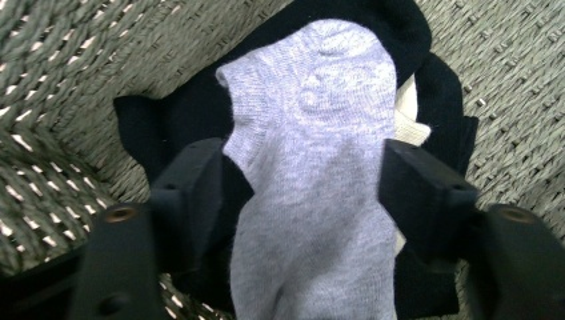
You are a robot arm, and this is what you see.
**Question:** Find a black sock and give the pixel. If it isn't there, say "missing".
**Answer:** [173, 120]

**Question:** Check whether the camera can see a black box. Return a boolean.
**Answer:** false

